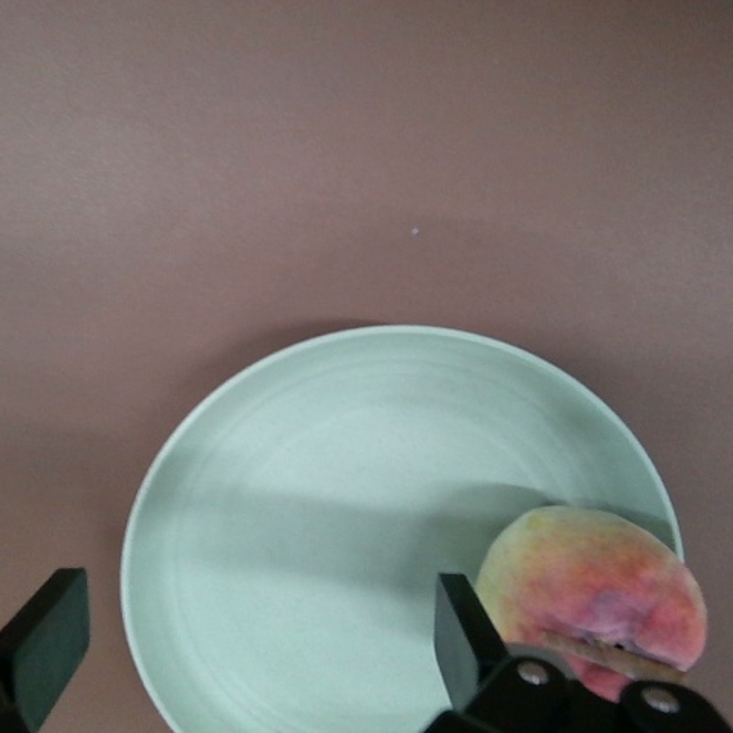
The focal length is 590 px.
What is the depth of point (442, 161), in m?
0.24
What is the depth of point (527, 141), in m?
0.23
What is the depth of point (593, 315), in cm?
24.2
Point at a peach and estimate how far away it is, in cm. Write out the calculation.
Location: (594, 594)
Endpoints: (562, 658), (638, 527)
Span in the image = sqrt((638 - 562)^2 + (658 - 527)^2) = 151 px
Physical span ≈ 5.3 cm
Depth = focal length * physical span / span in the image = 590 * 5.3 / 151 = 20.7 cm
